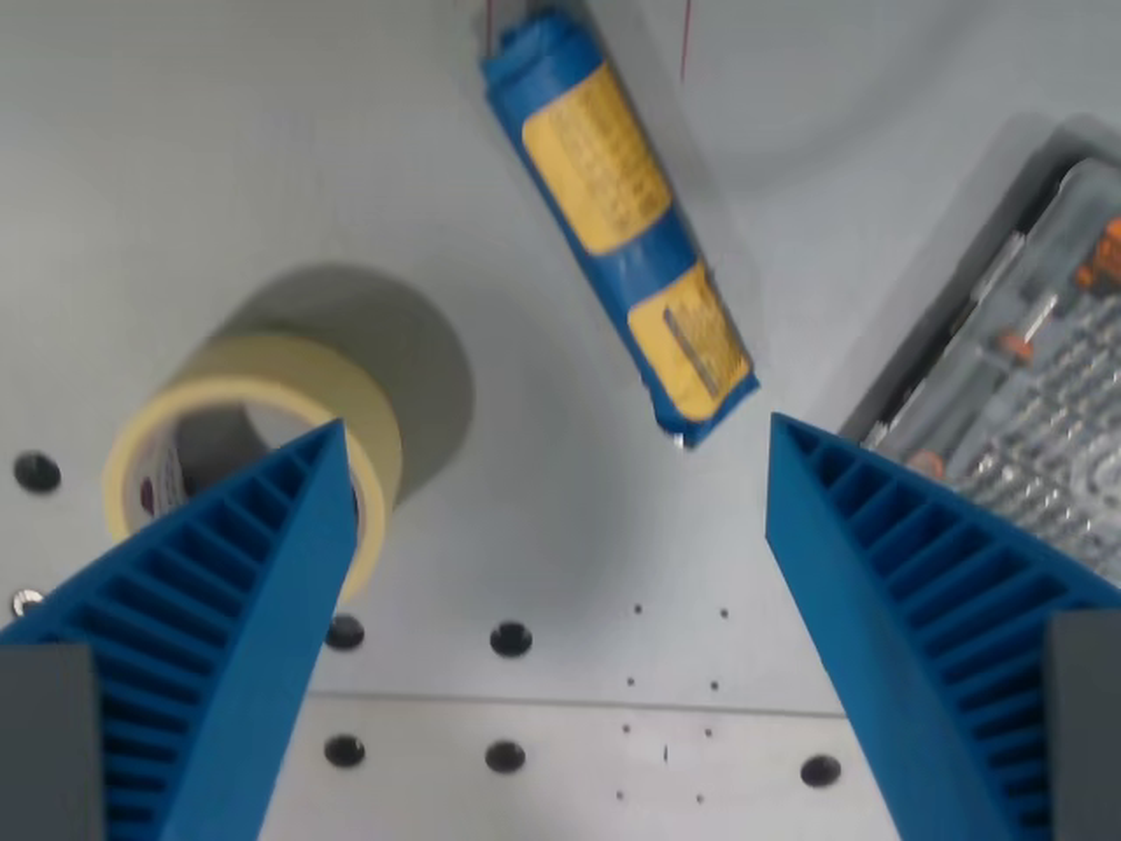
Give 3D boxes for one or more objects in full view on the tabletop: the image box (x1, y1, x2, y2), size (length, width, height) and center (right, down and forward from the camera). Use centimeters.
1. beige masking tape roll: [103, 335, 403, 601]; [9.2, 7.0, 5.4]; [-10.2, 0.8, 37.5] cm

